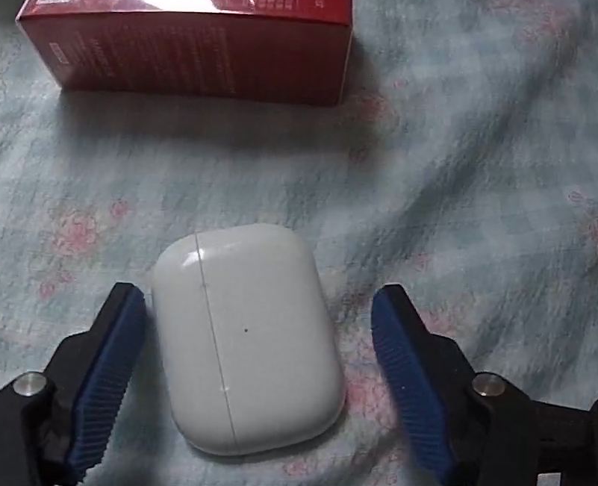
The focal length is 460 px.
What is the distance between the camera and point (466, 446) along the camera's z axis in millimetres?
69

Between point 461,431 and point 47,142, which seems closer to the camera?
point 461,431

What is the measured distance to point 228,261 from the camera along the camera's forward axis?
117 millimetres

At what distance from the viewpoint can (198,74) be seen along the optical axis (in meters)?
0.133

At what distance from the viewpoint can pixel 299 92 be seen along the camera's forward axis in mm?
138

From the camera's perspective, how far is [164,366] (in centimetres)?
11.0

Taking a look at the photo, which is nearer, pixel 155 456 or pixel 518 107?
pixel 155 456

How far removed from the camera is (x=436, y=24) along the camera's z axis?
157 mm

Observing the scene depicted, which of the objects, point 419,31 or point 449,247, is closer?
point 449,247

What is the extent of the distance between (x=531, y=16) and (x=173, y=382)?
195mm

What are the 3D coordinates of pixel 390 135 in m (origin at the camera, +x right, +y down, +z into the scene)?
(0.029, -0.033, 0.141)

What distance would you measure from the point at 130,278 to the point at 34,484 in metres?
0.077

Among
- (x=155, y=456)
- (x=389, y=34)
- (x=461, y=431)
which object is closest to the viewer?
(x=461, y=431)

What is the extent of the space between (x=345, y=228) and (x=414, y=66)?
6.7cm

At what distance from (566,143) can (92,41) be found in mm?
168

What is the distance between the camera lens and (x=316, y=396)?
10.8 centimetres

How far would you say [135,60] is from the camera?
12.7 centimetres

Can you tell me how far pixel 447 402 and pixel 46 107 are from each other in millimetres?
153

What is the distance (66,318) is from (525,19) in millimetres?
207

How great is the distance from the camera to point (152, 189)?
5.23 inches

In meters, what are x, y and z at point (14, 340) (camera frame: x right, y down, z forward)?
(-0.082, 0.032, 0.114)

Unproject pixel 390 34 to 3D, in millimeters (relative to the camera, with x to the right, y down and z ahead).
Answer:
(35, -76, 155)

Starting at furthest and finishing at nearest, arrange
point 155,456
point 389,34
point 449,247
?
point 389,34 > point 449,247 > point 155,456
